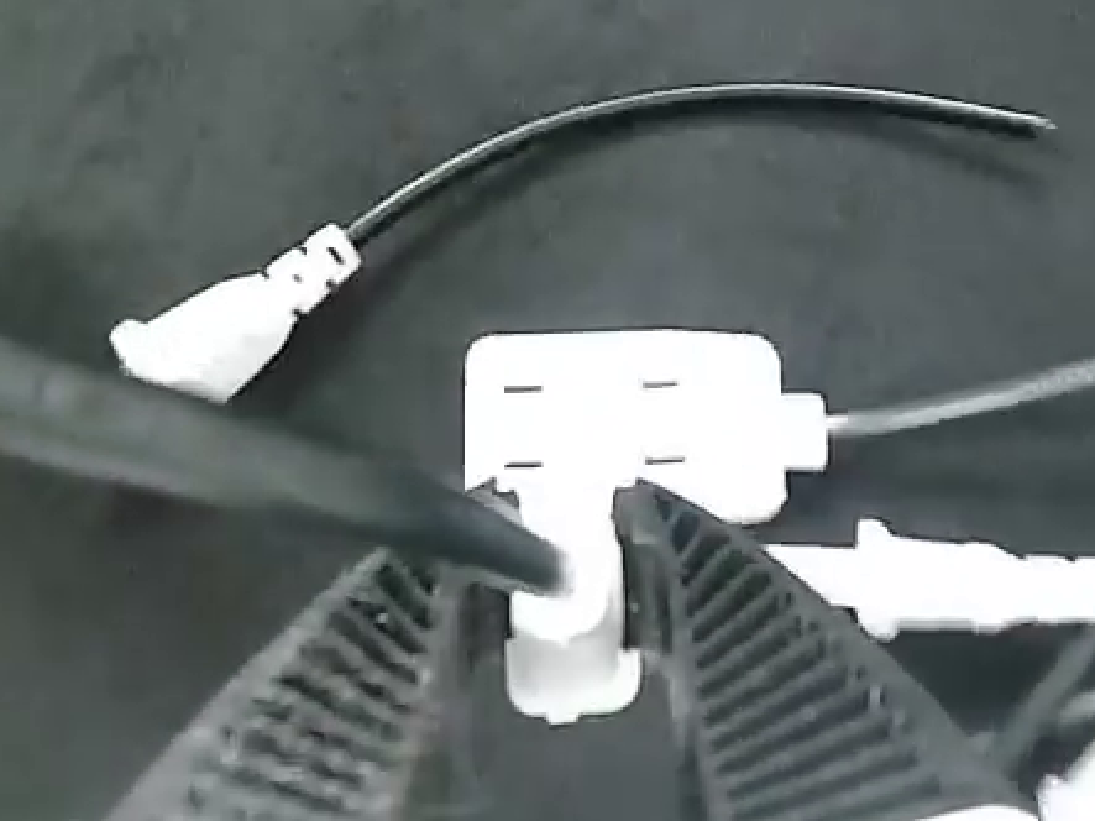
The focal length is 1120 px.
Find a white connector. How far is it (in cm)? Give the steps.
Location: (203, 347)
Opposite edges: (226, 281), (265, 364)
Size in pixels = √((265 − 226)² + (364 − 281)²) = 92 px
Real size ≈ 1.5 cm
Distance = focal length × real size / size in pixels = 1120 × 1.5 / 92 = 18.3 cm
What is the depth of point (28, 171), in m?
0.207
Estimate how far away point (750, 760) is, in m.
0.089
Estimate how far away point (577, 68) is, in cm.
21.0
